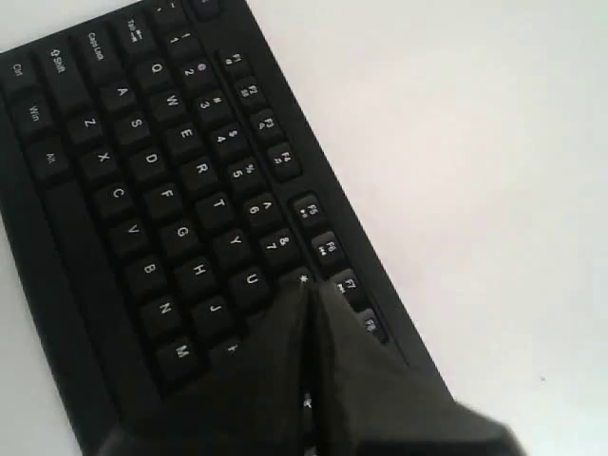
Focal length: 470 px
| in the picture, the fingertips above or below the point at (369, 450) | above |
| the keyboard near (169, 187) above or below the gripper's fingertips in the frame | above |
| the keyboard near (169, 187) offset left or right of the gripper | 6 centimetres to the left |
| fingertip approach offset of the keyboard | 10 centimetres |
